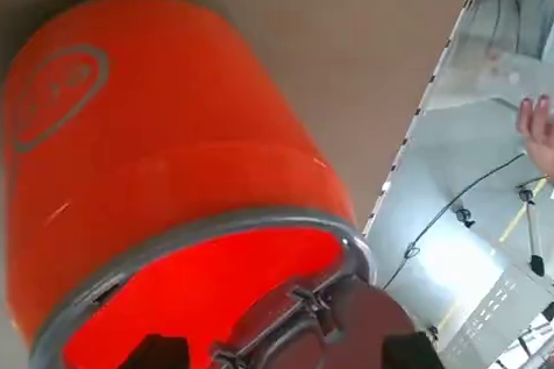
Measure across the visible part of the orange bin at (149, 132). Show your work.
Physical span ~ 15.5 cm
Edge pixels: (7, 191), (340, 182)
Span in the image = sqrt((340 - 7)**2 + (191 - 182)**2) = 333 px
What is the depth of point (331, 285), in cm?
24.9
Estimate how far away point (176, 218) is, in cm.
16.5
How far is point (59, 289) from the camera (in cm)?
16.4
